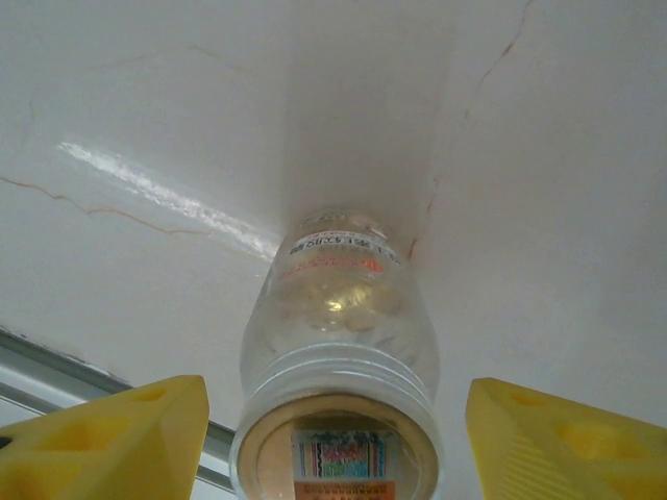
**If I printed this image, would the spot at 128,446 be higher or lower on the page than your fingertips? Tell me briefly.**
The spot at 128,446 is lower in the image.

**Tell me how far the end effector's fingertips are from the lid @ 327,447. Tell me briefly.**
Something like 16 millimetres.

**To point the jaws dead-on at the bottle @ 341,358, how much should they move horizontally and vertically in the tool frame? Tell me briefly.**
Adjust 1 millimetre to the right and 17 millimetres up.

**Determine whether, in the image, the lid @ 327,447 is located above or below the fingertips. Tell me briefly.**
In the image, the lid @ 327,447 is below the fingertips.

